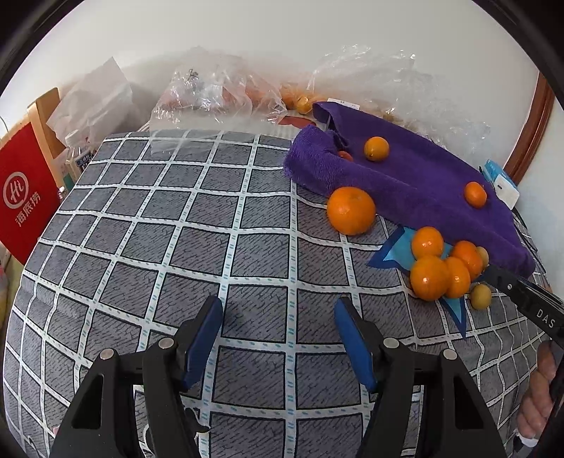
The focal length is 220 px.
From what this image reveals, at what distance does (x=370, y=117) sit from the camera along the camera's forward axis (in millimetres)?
279

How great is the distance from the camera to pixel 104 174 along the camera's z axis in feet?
0.57

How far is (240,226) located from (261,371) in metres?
0.10

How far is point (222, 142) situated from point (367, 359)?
0.763 ft

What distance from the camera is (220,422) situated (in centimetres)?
7.7

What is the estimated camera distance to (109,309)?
0.10 meters

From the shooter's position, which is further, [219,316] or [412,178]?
[412,178]

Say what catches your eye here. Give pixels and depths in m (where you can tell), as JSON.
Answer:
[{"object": "lone big orange", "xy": [350, 210], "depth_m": 0.149}, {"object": "red paper bag", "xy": [24, 193]}, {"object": "small yellow-green fruit", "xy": [480, 296]}]

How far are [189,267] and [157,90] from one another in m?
0.50

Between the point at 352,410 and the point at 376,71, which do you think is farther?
the point at 376,71

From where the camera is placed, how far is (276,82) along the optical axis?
28.2 centimetres

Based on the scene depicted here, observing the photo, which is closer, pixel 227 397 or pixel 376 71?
pixel 227 397

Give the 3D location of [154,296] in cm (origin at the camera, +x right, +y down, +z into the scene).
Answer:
(-7.6, 3.2, 11.5)

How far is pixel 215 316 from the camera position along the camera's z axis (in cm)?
10.1

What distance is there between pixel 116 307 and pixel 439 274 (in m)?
0.22

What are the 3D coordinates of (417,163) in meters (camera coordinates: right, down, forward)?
(0.217, -0.127, 0.272)

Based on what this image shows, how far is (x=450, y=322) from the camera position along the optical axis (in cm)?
12.4

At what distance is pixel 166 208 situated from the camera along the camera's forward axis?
158 mm
